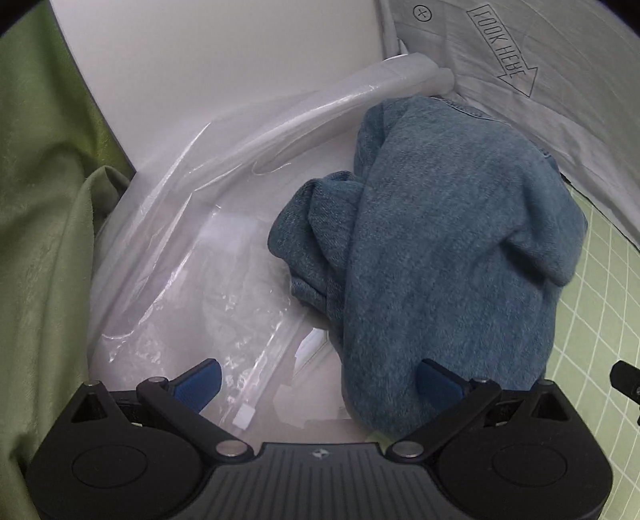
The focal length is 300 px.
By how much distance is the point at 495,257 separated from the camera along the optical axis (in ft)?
0.477

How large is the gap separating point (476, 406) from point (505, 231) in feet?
0.355

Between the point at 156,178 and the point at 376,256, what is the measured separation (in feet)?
0.596

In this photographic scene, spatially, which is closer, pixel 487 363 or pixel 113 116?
pixel 487 363

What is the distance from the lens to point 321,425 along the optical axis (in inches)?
6.83

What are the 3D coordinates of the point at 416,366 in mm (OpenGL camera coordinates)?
(48, -36, -136)

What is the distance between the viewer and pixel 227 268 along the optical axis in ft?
0.724

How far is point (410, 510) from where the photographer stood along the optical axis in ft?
0.135

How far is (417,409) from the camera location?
13.0cm

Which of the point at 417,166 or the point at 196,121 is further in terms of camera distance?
the point at 196,121

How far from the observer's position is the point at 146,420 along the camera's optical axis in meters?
0.081

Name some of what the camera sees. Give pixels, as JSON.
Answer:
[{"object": "green cloth", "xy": [43, 223]}]

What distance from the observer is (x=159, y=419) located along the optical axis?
0.073m

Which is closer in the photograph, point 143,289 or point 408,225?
point 408,225

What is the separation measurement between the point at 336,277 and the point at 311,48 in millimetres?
282

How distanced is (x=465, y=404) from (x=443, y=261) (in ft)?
0.276

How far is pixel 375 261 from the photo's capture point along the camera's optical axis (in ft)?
0.490

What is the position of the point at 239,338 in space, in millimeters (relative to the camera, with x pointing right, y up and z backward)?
(-53, -32, -199)
